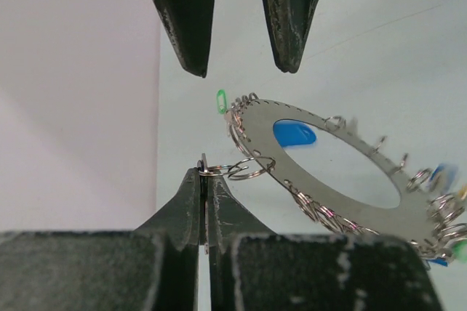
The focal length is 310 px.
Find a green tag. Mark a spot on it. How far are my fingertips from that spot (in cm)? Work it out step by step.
Where the fingertips would meet: at (206, 177), depth ≈ 14.9 cm
Green tag: at (221, 96), depth ≈ 60.5 cm
Forward = object depth - fingertip depth = 60.5 - 14.9 = 45.6 cm
Right of the fingertips ≈ 2.5 cm
Down from the fingertips ≈ -9.8 cm
Total distance = √(forward² + right² + down²) = √(45.6² + 2.5² + (-9.8)²) = 46.7 cm
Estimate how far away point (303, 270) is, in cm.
3.2
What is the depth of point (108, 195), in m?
0.69
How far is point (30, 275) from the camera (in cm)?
3.2
